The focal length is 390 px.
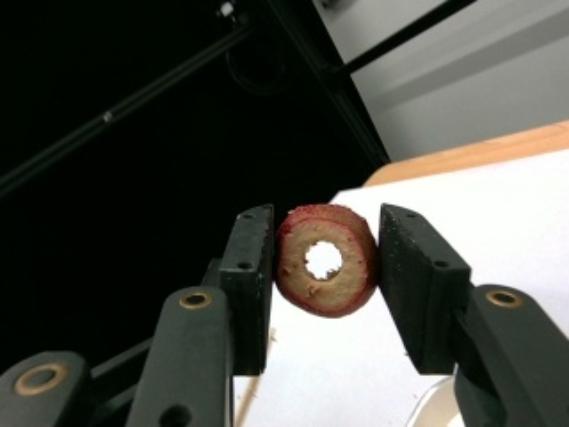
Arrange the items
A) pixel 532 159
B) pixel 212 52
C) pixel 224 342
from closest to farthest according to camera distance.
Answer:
pixel 224 342 < pixel 532 159 < pixel 212 52

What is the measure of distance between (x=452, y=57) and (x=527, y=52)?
24.7 centimetres

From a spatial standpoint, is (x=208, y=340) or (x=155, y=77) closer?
(x=208, y=340)

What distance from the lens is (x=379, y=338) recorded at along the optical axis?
0.951 feet

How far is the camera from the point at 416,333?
0.262 ft

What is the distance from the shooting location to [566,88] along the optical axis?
4.037 feet

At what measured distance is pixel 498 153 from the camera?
1.409ft

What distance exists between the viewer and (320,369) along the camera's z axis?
303 millimetres

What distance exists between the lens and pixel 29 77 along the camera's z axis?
1135 mm

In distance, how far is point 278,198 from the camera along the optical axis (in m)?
1.53

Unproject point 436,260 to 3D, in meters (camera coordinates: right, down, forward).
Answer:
(0.030, 0.009, 0.074)

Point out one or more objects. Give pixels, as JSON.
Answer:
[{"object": "ring-shaped slice", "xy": [324, 262]}]

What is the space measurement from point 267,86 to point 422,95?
0.63 meters

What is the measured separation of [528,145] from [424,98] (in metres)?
1.27

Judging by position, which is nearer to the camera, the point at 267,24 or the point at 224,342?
the point at 224,342

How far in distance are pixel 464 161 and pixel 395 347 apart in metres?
0.28

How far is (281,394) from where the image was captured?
1.012 ft

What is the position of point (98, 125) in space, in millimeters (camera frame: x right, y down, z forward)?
(-573, -272, 1201)
